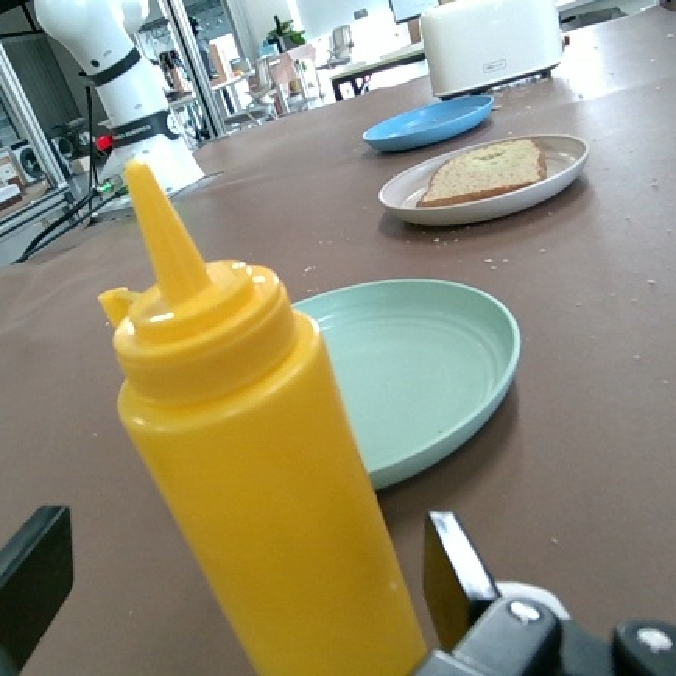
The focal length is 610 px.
Would the gripper's fingertips pass the mint-green plate at (422, 349) on a forward move of 250 mm?
Answer: yes
Moving the mint-green plate at (422, 349) horizontally to reach the soft yellow squeeze bottle: right or left?
Answer: left
With the mint-green plate at (422, 349) as the destination, does the soft yellow squeeze bottle travel closer to the camera or farther from the camera?
Answer: farther
In which vertical direction, as seen in the image, should the gripper move to get farther from the mint-green plate at (422, 349)?
Answer: down
gripper needs to back off from the soft yellow squeeze bottle — up or down in the frame?
Answer: down
